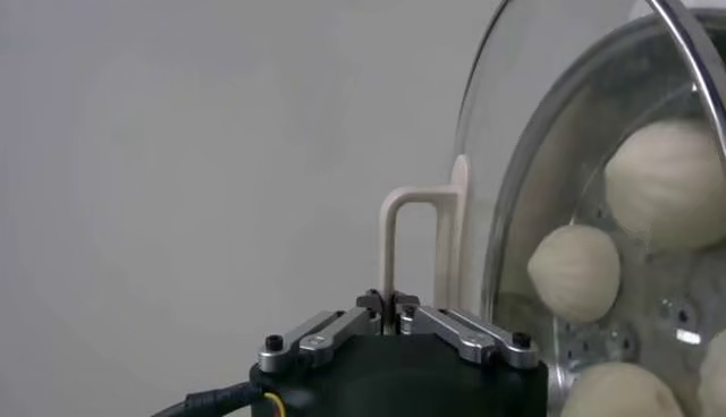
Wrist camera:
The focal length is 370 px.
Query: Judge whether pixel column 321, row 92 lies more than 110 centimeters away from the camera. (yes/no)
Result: No.
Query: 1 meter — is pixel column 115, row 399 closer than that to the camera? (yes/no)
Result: Yes.
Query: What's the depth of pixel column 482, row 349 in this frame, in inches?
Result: 5.8
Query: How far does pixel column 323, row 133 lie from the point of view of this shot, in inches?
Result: 21.1
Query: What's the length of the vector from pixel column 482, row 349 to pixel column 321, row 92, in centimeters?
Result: 45.9
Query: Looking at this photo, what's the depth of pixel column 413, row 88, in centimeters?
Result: 53.3
